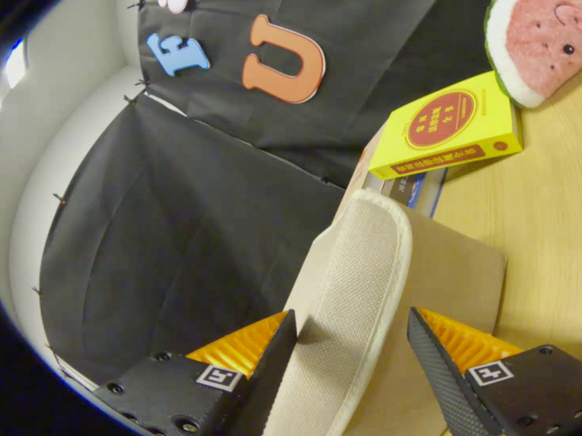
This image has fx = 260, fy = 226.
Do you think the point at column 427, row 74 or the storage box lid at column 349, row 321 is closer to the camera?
the storage box lid at column 349, row 321
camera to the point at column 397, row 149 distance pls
roughly 15.4 in
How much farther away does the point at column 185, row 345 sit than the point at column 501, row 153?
roughly 26.9 in
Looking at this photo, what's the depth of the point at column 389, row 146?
roughly 16.4 in
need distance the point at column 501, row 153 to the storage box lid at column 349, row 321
roughly 11.9 in
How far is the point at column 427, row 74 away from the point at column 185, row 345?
roughly 55.5 in
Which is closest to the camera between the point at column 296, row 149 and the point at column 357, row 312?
the point at column 357, row 312
